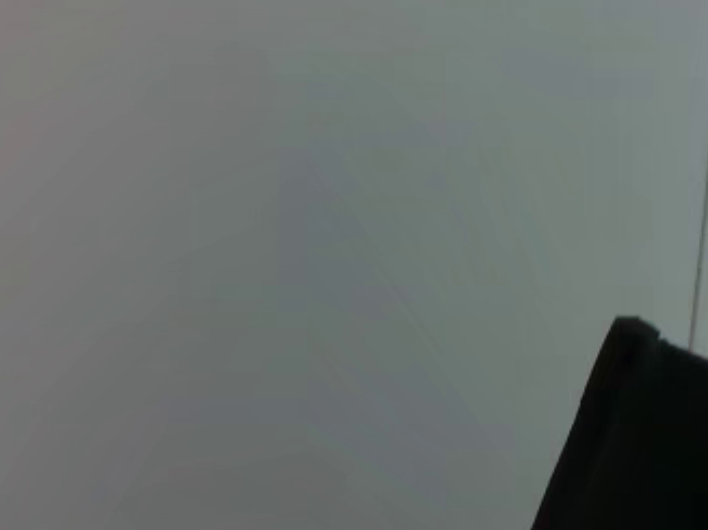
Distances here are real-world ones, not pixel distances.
distance from pixel 683,154 to pixel 35,345 is roughly 28.3 centimetres
Measured from the camera, the farther of pixel 369,81 and pixel 683,154 is pixel 683,154.
Pixel 92,256 sits 37.3 centimetres from the camera.
The distance from the camera to pixel 533,494 is 50.9 centimetres.
